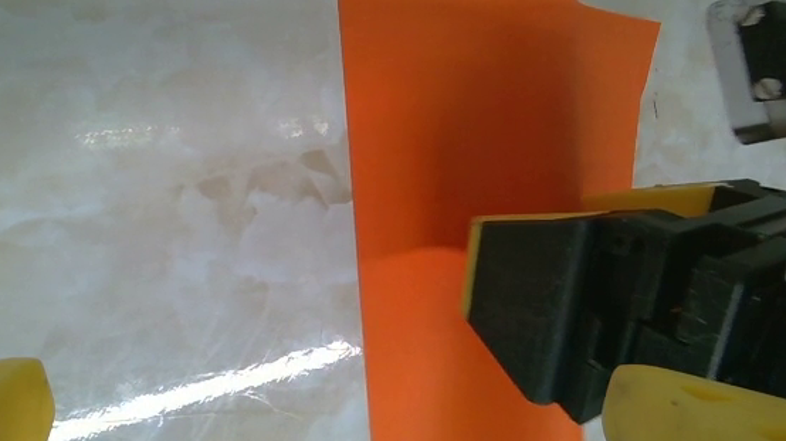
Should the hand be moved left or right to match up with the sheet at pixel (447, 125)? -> It's right for the sheet at pixel (447, 125).
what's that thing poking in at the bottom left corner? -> it's a rounded yellow tip, probably one of the gripper's fingers.
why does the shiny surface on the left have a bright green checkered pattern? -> it isn't green or checkered, it's a pale whitish surface with soft beige marbling.
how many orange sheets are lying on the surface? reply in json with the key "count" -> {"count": 1}
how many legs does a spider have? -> a spider has eight legs.
